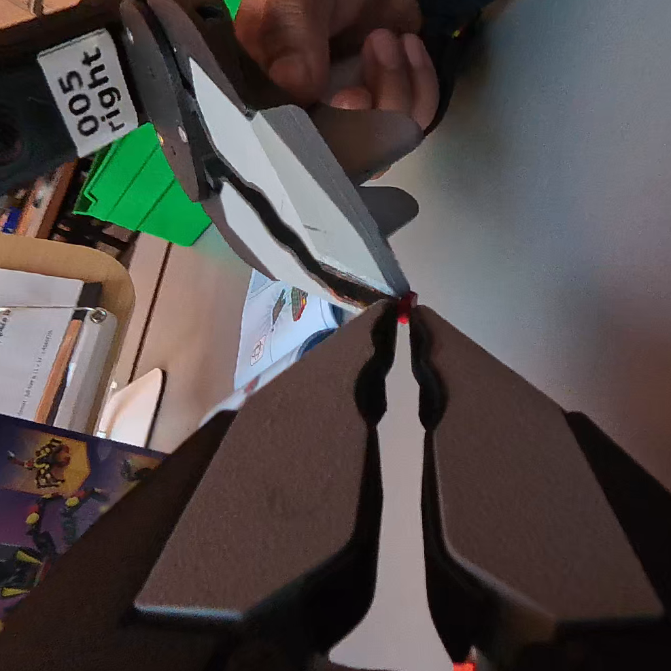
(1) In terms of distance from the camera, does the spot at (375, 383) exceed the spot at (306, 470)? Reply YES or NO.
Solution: YES
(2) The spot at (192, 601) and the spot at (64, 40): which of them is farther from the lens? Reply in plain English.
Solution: Checking the spot at (192, 601) against the spot at (64, 40), the farther from the camera turns out to be the spot at (64, 40).
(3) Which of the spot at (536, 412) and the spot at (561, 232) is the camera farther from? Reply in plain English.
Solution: Looking at the spot at (536, 412) and the spot at (561, 232), the one further back is the spot at (561, 232).
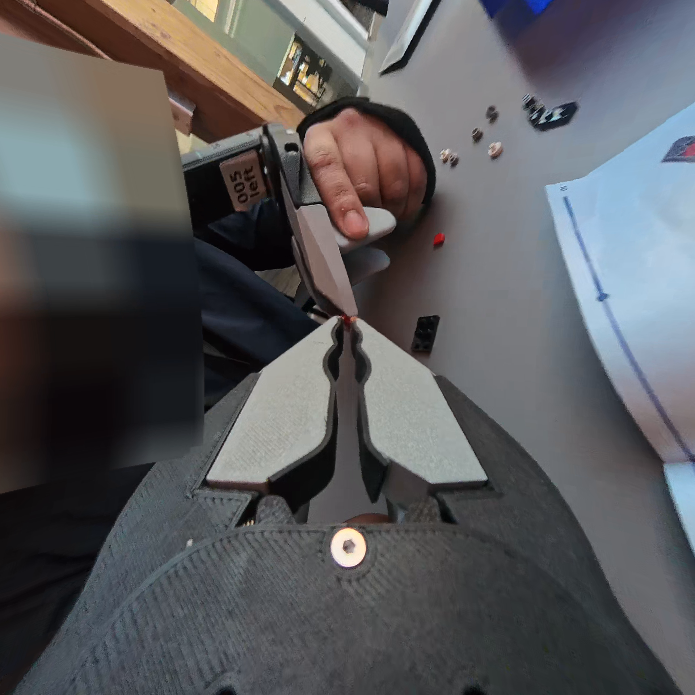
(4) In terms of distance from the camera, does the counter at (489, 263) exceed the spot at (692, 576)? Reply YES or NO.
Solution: YES
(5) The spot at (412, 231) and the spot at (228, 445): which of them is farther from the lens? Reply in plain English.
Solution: Checking the spot at (412, 231) against the spot at (228, 445), the farther from the camera turns out to be the spot at (412, 231).
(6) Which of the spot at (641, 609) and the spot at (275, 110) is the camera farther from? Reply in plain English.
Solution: Looking at the spot at (641, 609) and the spot at (275, 110), the one further back is the spot at (275, 110).
